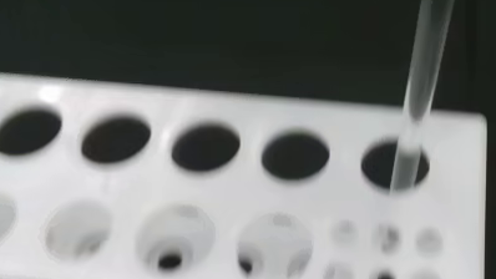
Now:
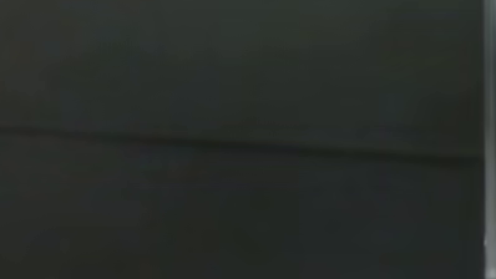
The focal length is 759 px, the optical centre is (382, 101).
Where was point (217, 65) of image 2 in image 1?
out of view
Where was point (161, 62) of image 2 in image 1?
out of view
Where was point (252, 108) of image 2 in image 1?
out of view
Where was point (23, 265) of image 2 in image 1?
out of view
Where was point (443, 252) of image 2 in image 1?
out of view
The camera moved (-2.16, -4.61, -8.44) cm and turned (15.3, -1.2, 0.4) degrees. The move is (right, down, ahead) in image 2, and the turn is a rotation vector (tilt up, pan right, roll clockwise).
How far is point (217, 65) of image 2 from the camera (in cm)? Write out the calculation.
Match in image 1: out of view, so can't triangulate
Depth by eye ~ 67.0 cm
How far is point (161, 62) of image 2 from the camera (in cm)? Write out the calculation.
Match in image 1: out of view, so can't triangulate
Depth by eye ~ 67.4 cm
